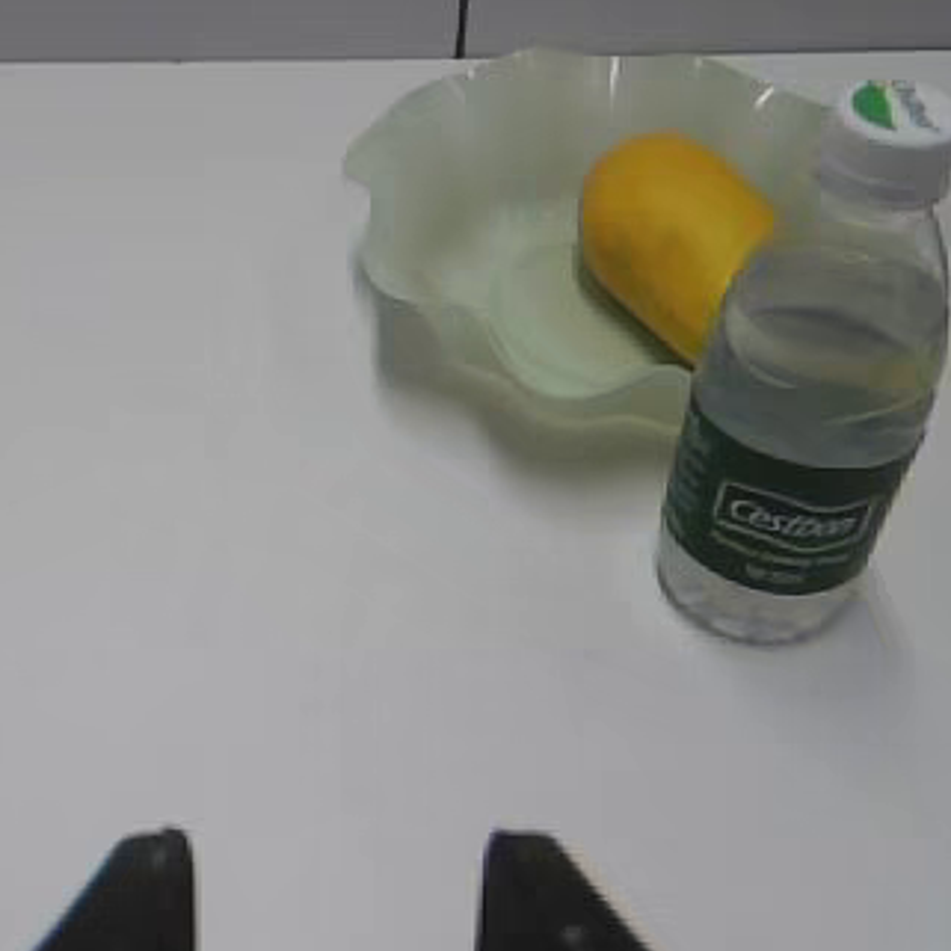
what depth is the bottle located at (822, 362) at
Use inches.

14.9 inches

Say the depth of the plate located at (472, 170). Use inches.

23.0 inches

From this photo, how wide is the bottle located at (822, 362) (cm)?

5.9 centimetres

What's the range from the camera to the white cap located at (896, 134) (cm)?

34.1 centimetres

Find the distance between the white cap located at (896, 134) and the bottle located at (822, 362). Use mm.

61 millimetres

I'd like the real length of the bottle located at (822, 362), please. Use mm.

170 millimetres

